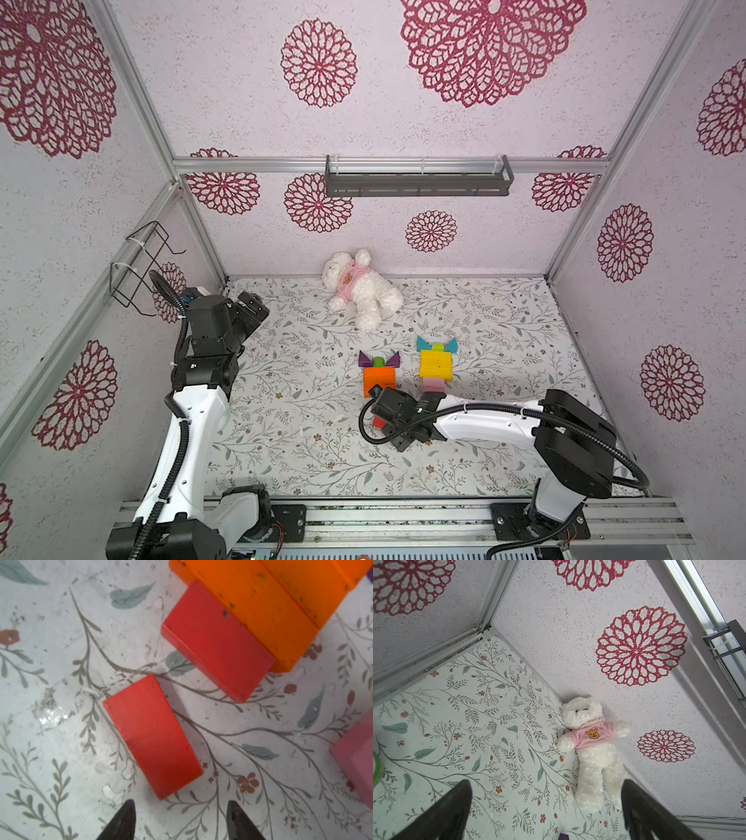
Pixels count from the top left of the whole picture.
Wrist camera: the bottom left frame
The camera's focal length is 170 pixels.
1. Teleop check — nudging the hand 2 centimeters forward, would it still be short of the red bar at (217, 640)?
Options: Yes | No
Yes
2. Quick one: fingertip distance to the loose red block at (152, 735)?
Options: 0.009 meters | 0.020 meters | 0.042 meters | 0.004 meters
0.042 meters
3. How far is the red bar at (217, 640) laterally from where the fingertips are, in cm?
1.9 centimeters right.
